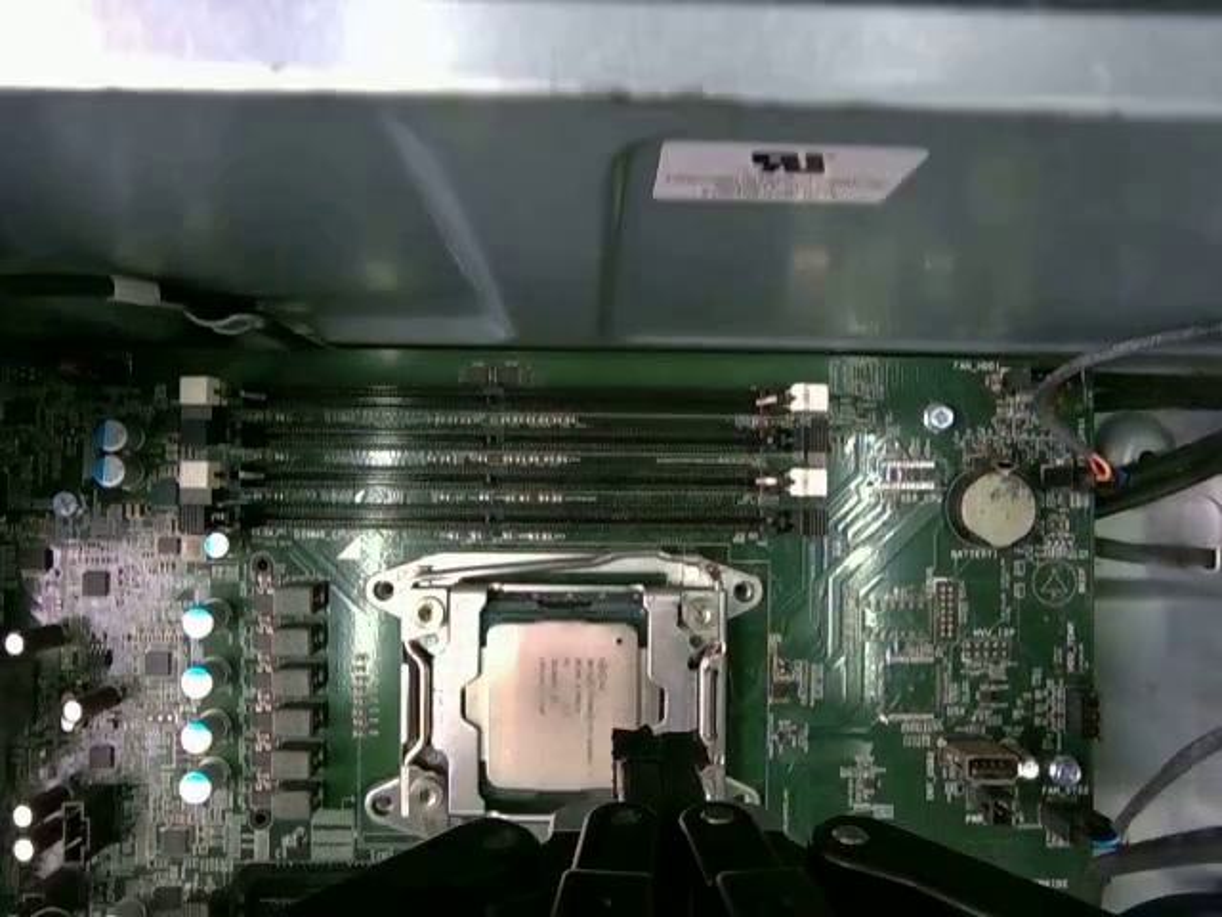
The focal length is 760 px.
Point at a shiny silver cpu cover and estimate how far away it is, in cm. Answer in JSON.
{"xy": [445, 671], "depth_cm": 19.1}
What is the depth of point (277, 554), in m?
0.196
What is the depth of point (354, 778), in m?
0.196
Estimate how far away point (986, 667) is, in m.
0.202
